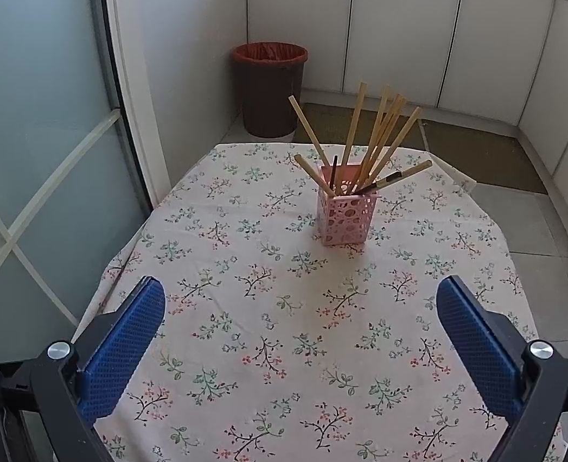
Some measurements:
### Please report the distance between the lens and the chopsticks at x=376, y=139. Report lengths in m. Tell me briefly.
Roughly 0.457 m.

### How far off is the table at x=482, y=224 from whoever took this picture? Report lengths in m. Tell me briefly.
Estimated at 0.534 m.

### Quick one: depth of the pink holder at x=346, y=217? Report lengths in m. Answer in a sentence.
That's 0.469 m.

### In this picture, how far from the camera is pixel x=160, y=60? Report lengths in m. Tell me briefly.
Approximately 0.656 m.

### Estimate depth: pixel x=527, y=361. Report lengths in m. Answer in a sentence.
The depth is 0.062 m.

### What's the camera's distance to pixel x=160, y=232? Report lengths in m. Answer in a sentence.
I'd estimate 0.522 m.

